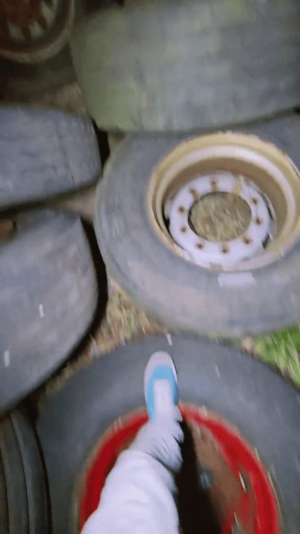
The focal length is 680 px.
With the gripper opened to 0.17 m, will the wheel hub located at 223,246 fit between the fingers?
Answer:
No
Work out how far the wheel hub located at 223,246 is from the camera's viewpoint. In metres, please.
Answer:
2.47
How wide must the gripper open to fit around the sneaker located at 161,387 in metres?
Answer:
0.11
